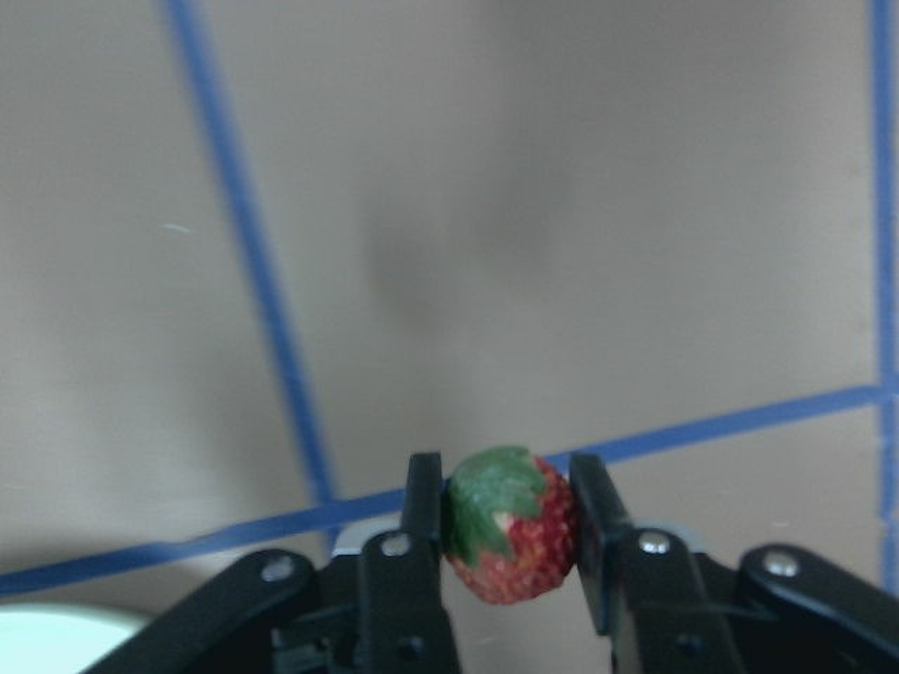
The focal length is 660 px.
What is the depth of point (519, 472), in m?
0.13
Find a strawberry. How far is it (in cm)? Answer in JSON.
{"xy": [510, 516], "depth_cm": 12.6}
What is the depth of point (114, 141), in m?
0.20
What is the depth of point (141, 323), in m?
0.22
